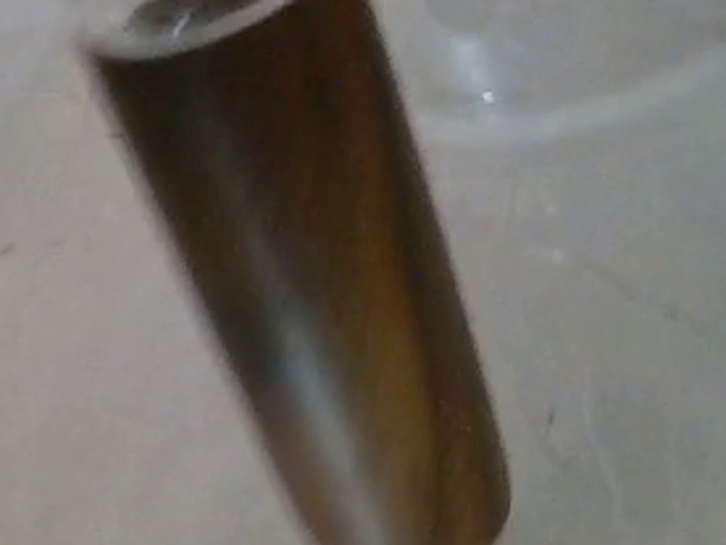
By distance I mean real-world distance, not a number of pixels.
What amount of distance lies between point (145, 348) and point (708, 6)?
95mm

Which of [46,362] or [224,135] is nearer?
[224,135]

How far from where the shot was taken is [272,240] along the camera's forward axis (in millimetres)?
75

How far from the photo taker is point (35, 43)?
20.4 centimetres

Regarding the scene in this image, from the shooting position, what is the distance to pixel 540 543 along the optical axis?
133 mm

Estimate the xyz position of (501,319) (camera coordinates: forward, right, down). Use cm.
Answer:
(14.6, 1.8, 0.7)

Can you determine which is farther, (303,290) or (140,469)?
(140,469)

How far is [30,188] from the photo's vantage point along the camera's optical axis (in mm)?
190

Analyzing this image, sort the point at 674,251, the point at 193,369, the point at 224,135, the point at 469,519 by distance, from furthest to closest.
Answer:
the point at 193,369
the point at 674,251
the point at 469,519
the point at 224,135

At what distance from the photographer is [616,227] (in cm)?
14.5

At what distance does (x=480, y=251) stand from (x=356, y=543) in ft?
0.201

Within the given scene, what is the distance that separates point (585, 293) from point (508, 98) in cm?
3.3

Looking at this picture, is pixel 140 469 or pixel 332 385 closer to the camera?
pixel 332 385

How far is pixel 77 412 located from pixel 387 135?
0.109 m

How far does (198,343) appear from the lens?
0.534ft

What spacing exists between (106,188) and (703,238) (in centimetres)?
9.8

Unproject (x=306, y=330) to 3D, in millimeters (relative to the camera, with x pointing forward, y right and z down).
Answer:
(81, -5, 5)

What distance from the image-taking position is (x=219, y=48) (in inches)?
2.59

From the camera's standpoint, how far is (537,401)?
14.0 cm

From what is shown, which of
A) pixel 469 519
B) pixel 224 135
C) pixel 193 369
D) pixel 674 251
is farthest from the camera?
pixel 193 369

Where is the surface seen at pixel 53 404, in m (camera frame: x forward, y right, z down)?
(0.170, -0.052, 0.022)

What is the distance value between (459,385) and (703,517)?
0.052 m

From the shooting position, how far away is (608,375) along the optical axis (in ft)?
0.453
